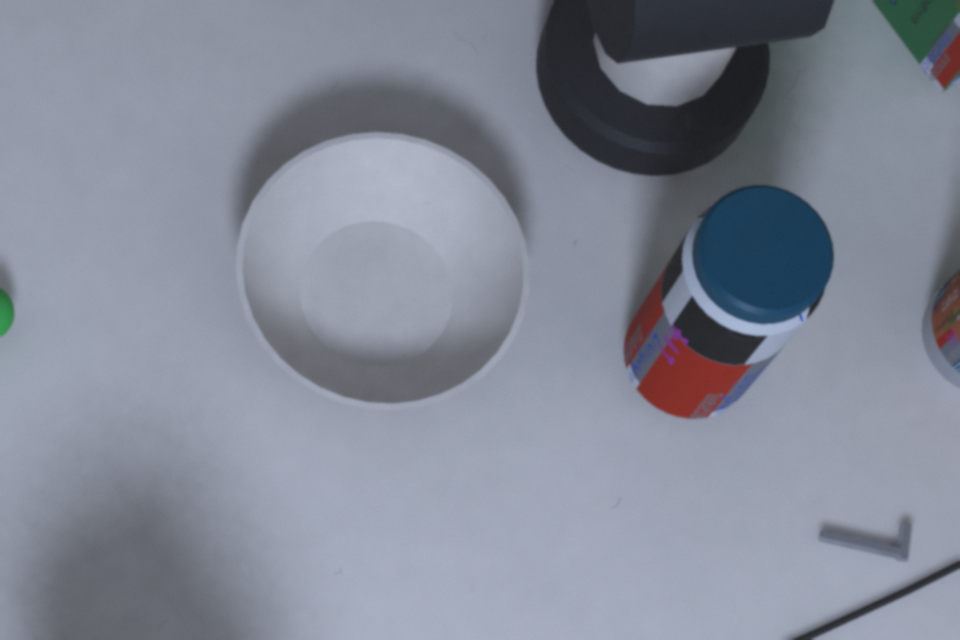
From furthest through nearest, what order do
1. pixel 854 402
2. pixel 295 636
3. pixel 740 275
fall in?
pixel 854 402, pixel 295 636, pixel 740 275

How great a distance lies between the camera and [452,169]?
3.533 ft

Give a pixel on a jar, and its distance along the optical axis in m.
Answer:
(728,301), 0.951 m

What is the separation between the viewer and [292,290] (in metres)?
1.074

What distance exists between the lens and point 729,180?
1131 mm

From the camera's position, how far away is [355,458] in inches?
41.70

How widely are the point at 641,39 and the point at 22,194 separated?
0.973 ft

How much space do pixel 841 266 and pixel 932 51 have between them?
11.9cm

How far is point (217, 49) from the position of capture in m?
1.114

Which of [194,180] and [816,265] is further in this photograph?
[194,180]

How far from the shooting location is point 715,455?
1084 mm

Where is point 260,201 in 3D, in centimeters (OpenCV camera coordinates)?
(-9.9, -5.3, 105.3)

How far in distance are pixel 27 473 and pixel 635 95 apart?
0.328 metres

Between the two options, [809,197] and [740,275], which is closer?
[740,275]

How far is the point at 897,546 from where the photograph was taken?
1078 mm

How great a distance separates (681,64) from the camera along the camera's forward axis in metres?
1.057

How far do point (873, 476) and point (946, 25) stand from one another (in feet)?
0.723

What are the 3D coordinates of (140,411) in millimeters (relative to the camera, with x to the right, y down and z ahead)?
(-152, 41, 1052)
